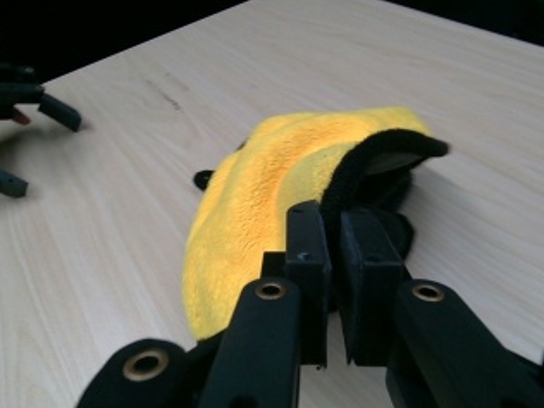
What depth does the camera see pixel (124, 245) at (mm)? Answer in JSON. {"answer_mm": 286}
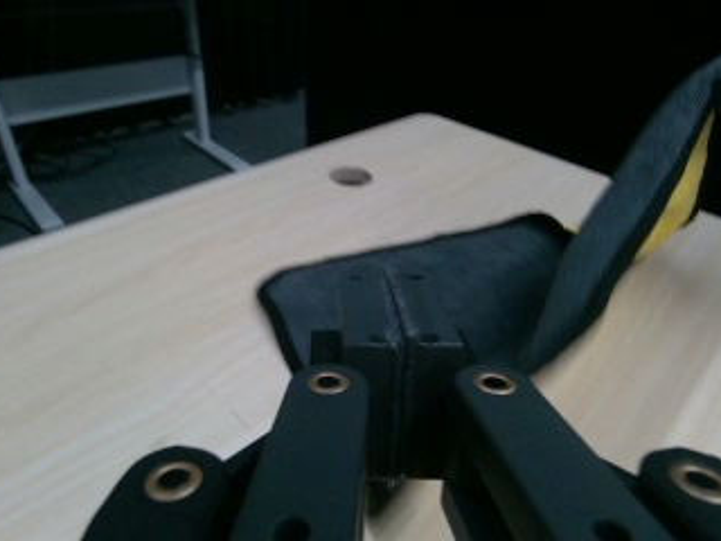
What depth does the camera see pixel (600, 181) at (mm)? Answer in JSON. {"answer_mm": 598}
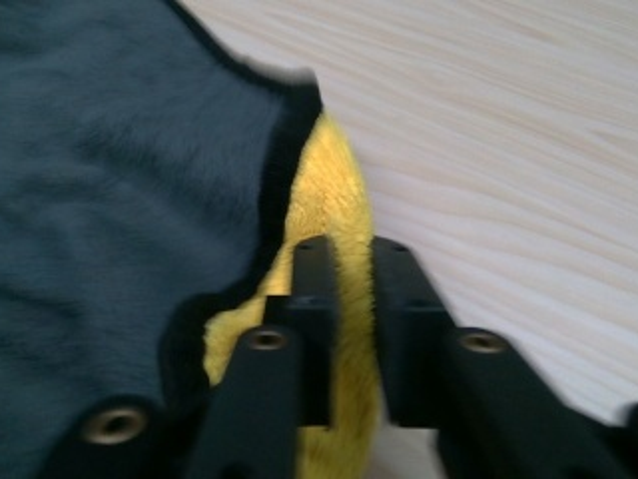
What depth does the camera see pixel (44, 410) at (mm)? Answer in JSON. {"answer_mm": 108}
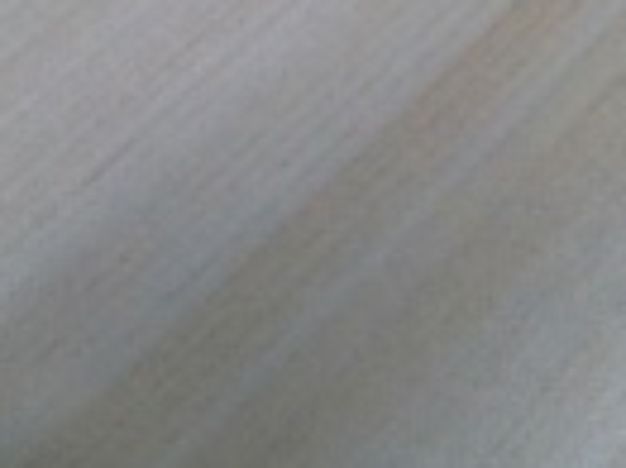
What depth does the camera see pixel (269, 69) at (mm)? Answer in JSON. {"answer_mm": 115}
